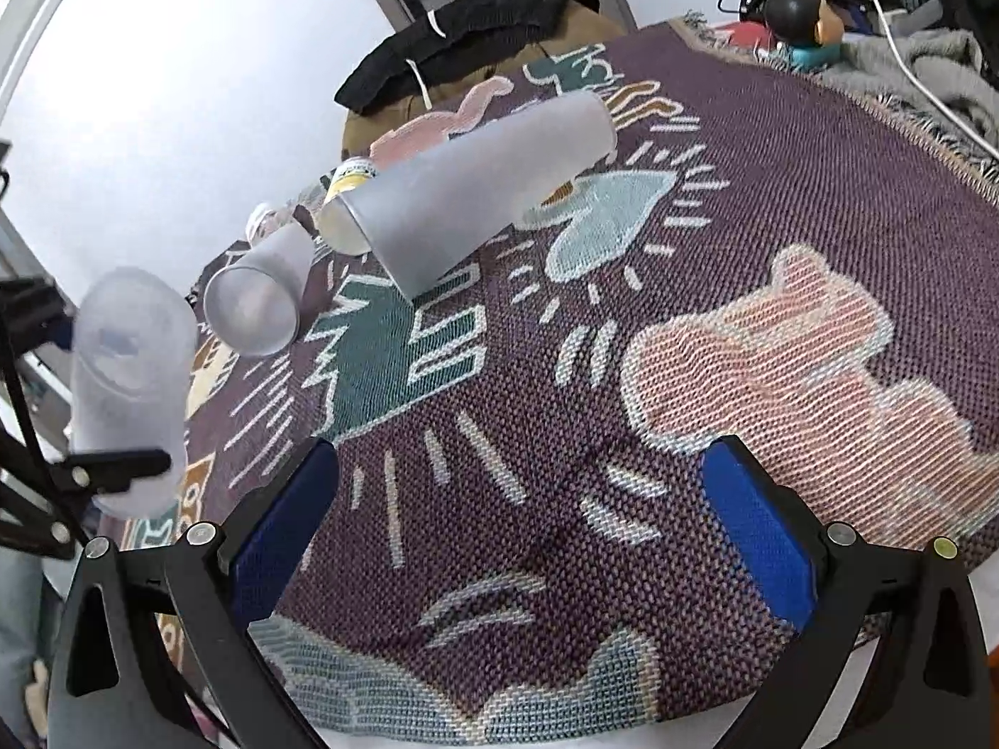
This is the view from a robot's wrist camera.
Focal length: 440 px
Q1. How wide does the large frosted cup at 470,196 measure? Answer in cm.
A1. Best guess: 6.7 cm.

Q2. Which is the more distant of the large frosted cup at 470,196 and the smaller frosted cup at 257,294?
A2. I think the smaller frosted cup.

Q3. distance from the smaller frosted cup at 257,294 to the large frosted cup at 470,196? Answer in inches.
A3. They're about 7.7 in apart.

